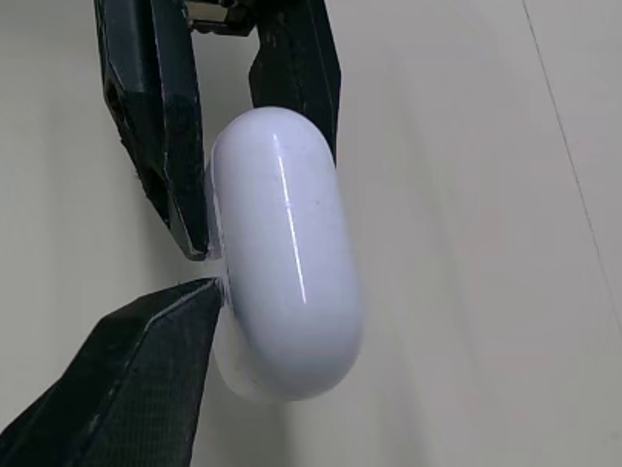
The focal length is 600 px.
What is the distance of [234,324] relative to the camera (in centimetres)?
10.3

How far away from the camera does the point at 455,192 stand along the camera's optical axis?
292 mm

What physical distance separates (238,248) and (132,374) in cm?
3.6

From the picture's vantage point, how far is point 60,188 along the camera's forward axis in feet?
0.747

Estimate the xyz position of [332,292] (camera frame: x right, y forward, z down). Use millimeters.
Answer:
(4, 98, 10)

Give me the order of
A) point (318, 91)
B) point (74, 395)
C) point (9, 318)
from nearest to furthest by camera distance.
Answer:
point (74, 395) < point (318, 91) < point (9, 318)

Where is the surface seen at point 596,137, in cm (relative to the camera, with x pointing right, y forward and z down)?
(17.2, 34.6, -5.8)

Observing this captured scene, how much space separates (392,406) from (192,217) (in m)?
0.153

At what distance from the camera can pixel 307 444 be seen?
224mm

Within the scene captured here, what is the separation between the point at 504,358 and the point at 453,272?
46mm

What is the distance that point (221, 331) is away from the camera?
0.361 feet

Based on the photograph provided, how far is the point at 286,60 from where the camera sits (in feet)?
0.511

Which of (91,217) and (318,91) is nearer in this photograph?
(318,91)

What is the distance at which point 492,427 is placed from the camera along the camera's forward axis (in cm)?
25.2

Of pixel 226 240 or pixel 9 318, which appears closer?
pixel 226 240

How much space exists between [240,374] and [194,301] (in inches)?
0.85

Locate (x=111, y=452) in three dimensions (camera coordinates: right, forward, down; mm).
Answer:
(-21, 66, 23)

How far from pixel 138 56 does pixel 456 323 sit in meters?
0.186

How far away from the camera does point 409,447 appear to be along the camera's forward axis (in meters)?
0.237

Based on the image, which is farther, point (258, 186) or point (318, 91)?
point (318, 91)

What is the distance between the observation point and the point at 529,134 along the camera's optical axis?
1.075ft

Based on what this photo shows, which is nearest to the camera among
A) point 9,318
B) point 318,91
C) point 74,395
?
point 74,395

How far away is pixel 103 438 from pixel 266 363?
36 millimetres
